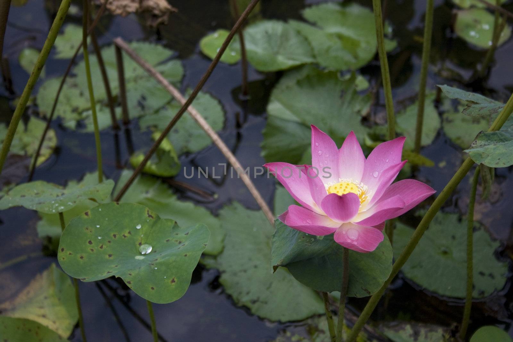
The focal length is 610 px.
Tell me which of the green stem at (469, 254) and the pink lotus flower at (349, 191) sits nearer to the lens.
The pink lotus flower
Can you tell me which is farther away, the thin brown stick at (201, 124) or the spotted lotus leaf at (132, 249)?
The thin brown stick
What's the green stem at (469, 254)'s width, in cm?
0.6 cm
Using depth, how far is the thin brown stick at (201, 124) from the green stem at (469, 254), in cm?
44.0 cm
